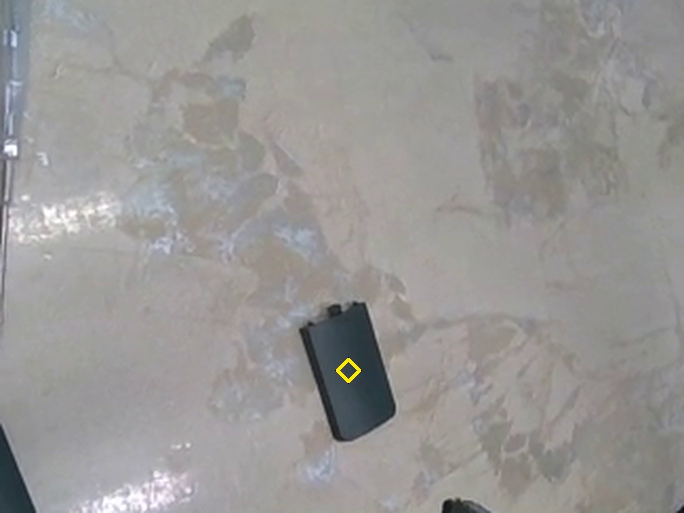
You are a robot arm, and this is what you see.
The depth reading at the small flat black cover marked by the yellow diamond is 14.5 inches.
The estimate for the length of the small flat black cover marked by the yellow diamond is 2.4 inches.
